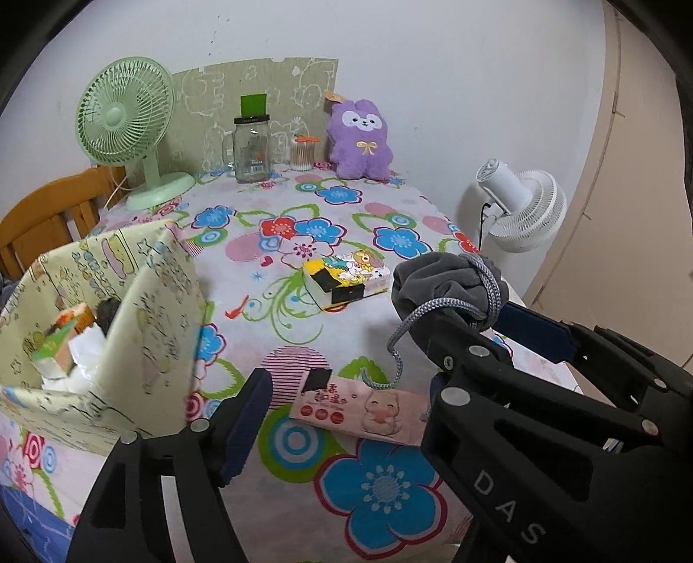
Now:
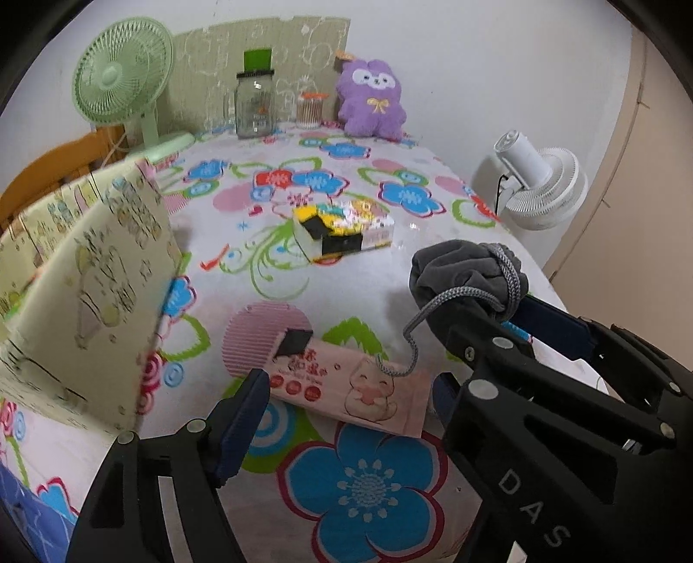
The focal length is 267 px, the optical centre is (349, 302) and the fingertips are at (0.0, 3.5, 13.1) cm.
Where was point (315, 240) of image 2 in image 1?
[325, 292]
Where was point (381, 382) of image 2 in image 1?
[389, 405]
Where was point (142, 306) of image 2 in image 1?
[183, 354]
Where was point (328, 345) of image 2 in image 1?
[345, 380]
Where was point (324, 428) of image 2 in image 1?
[347, 444]
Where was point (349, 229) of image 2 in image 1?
[353, 281]
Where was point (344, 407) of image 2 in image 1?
[362, 426]
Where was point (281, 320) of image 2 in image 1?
[304, 361]
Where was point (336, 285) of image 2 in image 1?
[345, 329]
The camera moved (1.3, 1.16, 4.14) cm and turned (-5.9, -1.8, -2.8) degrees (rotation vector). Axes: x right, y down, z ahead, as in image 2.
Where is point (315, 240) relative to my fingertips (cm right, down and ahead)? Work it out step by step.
In image 1: (325, 292)
Lens distortion: too large to triangulate
Depth by eye ≈ 18.7 cm
Right of the camera ≈ -2.4 cm
Down from the camera ≈ -4.5 cm
From the fingertips = (right, down, depth) − fingertips = (-2.4, -4.5, 18.7) − (0.0, 3.5, 13.1) = (-2.4, -8.0, 5.6) cm
Is that point where the fingertips would close? no
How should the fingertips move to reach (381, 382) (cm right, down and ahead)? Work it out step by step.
In image 1: (389, 405)
Lens distortion: too large to triangulate
Depth by eye ≈ 13.8 cm
Right of the camera ≈ 1.7 cm
Down from the camera ≈ 4.3 cm
From the fingertips = (right, down, depth) − fingertips = (1.7, 4.3, 13.8) − (0.0, 3.5, 13.1) = (1.7, 0.8, 0.7) cm
Is that point where the fingertips would close? yes
